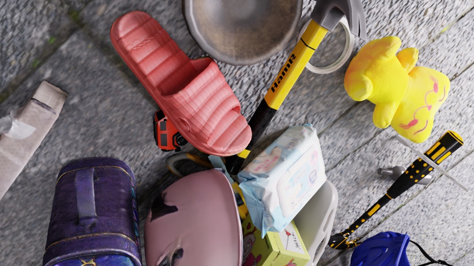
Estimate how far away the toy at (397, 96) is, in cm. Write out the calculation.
Edge pixels: (352, 59), (437, 111)
Actual size ≈ 16.4 cm
Size in pixels = √((437 - 352)² + (111 - 59)²) = 100 px
Focal length ≈ 410 px
Depth = focal length × actual size / size in pixels = 410 × 16.4 / 100 = 67.2 cm
